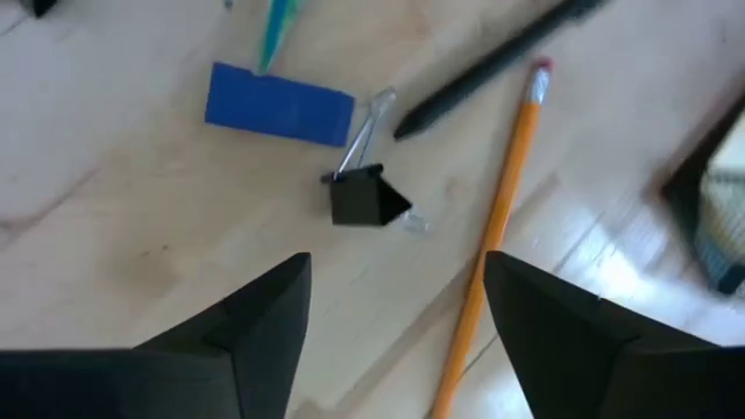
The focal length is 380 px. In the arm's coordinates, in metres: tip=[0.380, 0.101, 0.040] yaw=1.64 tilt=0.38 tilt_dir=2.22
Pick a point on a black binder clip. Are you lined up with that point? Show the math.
Black binder clip: pixel (363, 192)
Going straight down, the gripper lands at: (358, 236)
Offset right in the image ≈ -0.006 m
Offset up in the image ≈ 0.020 m
Image right, in the arm's axes = (cos(yaw), sin(yaw)) = (cos(1.64), sin(1.64)) = (-0.069, 0.998)
Image up, in the arm's axes = (-sin(yaw), cos(yaw)) = (-0.998, -0.069)
Move = offset right × image right + offset up × image up = -0.006 × (-0.069, 0.998) + 0.020 × (-0.998, -0.069) = (-0.020, -0.007) m
Target = tip + move = (0.380, 0.101) + (-0.020, -0.007) = (0.360, 0.094) m
Distance to move = √((-0.020)² + (-0.007)²) = 0.021 m
Lined up (within 0.02 m)? 0.021 ≥ 0.02, so no
